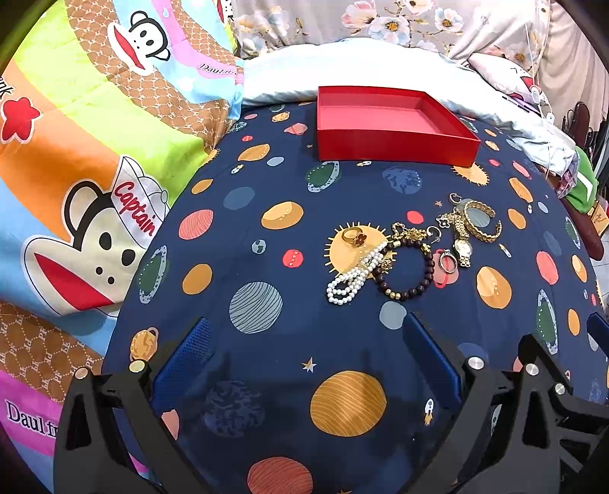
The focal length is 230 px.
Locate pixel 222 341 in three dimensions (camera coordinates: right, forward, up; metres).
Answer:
(-0.068, 0.176, -0.079)

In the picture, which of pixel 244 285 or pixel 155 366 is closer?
pixel 155 366

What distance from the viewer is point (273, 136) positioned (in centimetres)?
37.7

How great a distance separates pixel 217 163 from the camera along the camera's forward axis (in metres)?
0.345

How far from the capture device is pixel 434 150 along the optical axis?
272 millimetres

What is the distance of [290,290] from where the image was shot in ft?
0.660

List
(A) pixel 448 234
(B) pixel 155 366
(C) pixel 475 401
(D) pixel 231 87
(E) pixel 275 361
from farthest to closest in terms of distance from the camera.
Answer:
(D) pixel 231 87
(A) pixel 448 234
(E) pixel 275 361
(B) pixel 155 366
(C) pixel 475 401

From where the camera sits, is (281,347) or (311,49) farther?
(311,49)

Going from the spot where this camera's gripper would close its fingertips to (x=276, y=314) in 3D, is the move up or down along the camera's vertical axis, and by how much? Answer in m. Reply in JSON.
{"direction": "down", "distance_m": 0.021}

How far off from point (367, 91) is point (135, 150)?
1.474 ft

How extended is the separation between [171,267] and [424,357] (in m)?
0.244

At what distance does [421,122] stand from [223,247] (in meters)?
0.428

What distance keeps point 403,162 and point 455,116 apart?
0.158 metres

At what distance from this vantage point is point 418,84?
0.465m

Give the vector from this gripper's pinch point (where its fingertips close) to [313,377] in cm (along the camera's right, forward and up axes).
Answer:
(0.7, 2.4, -6.2)

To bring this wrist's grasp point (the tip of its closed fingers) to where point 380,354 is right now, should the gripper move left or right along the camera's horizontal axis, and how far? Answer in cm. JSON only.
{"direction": "right", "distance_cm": 5.8}

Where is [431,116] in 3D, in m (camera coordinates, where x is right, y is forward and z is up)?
(0.263, 0.377, 0.271)

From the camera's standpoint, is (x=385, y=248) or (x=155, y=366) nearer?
(x=155, y=366)

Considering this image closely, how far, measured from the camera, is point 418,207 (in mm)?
245

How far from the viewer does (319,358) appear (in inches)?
6.43

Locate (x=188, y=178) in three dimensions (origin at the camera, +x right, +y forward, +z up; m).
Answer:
(-0.186, 0.330, 0.110)

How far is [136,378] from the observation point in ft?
0.181

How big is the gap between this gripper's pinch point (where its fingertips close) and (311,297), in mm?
65

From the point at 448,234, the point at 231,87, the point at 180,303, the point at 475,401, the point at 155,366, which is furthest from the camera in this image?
the point at 231,87

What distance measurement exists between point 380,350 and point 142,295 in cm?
24.3

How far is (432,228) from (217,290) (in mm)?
227

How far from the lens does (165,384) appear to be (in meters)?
0.064
